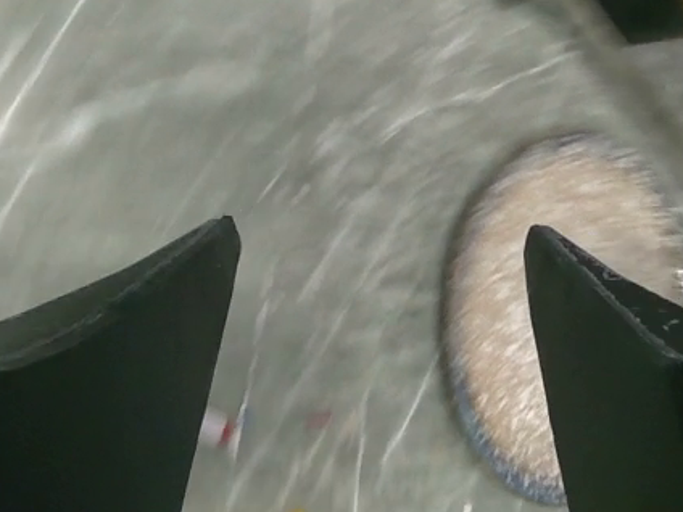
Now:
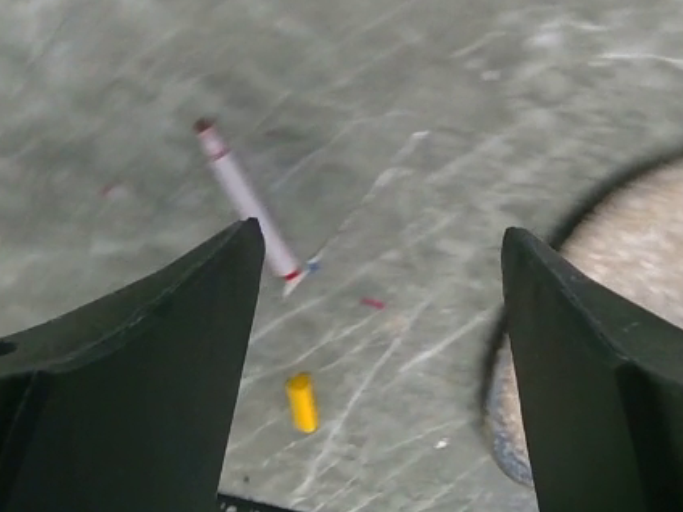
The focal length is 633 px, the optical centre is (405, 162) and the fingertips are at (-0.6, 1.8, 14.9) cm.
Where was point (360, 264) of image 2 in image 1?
[286, 392]
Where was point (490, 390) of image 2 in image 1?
[471, 440]
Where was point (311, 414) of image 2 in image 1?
out of view
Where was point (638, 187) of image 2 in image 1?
[485, 207]
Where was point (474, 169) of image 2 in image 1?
[337, 267]
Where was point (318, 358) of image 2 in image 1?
[298, 492]
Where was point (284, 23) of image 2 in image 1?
[111, 241]
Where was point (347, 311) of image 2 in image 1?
[300, 436]
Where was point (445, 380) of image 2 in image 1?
[431, 451]
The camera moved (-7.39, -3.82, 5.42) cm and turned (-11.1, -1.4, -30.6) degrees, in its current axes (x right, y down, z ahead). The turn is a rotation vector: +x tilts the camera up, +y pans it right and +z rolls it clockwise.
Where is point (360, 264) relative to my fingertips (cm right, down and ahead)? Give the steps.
In image 1: (286, 392)
Lens distortion: small
With the camera's turn undone = (286, 392) rotated by (11.1, 1.4, 30.6) degrees = (241, 182)
Parallax in x = 241 - 360 = -119 px
Pixels from centre = 241 - 405 = -164 px
Depth = (focal length · move right - pixels from centre · move ahead) / parallax = (633 · (-7.39) - (-164) · 5.42) / (-119) = (-4677.87 - (-888.88)) / (-119) = -3788.99 / (-119) = 31.8 cm
Right of the camera = (x - centre x) · depth / focal length = (360 - 405) · 31.8 / 633 = -2.3 cm
Down from the camera = (y - centre y) · depth / focal length = (264 - 162) · 31.8 / 633 = 5.1 cm
Offset = (right, down, depth) - fingertips = (-2.3, 5.1, 31.8) - (-0.6, 1.8, 14.9) = (-1.7, 3.3, 16.9) cm
Between the fingers? no
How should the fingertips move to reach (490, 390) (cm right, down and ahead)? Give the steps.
In image 1: (471, 440)
Lens distortion: small
With the camera's turn undone = (471, 440) rotated by (11.1, 1.4, 30.6) degrees = (371, 308)
Parallax in x = 371 - 490 = -119 px
Pixels from centre = 371 - 405 = -34 px
Depth = (focal length · move right - pixels from centre · move ahead) / parallax = (633 · (-7.39) - (-34) · 5.42) / (-119) = (-4677.87 - (-184.28)) / (-119) = -4493.59 / (-119) = 37.8 cm
Right of the camera = (x - centre x) · depth / focal length = (490 - 405) · 37.8 / 633 = 5.1 cm
Down from the camera = (y - centre y) · depth / focal length = (390 - 162) · 37.8 / 633 = 13.6 cm
Offset = (right, down, depth) - fingertips = (5.1, 13.6, 37.8) - (-0.6, 1.8, 14.9) = (5.7, 11.8, 22.9) cm
Between the fingers? no
